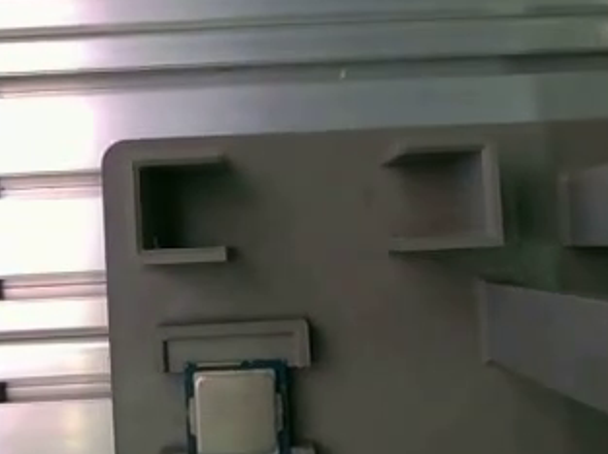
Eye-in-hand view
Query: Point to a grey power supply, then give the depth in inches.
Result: I don't see any grey power supply in this image.
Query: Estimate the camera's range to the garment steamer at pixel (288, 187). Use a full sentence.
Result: I don't see any garment steamer in this image.
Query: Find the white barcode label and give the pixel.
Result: The camera can't see the white barcode label from here.
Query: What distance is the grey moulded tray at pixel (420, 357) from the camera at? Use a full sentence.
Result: Looking through the camera, the grey moulded tray at pixel (420, 357) is about 11.8in away.
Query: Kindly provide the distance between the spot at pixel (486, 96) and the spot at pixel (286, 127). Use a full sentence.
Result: The distance of the spot at pixel (486, 96) from the spot at pixel (286, 127) is about 3.2in.
